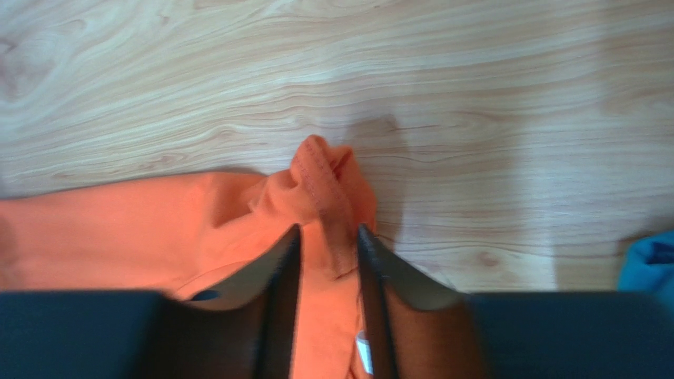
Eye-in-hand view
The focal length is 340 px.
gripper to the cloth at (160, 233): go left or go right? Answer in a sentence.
For alignment with the cloth at (160, 233), the direction of travel is left.
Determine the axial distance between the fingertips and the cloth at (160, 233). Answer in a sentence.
The axial distance from the jaws to the cloth at (160, 233) is 2.2 inches.
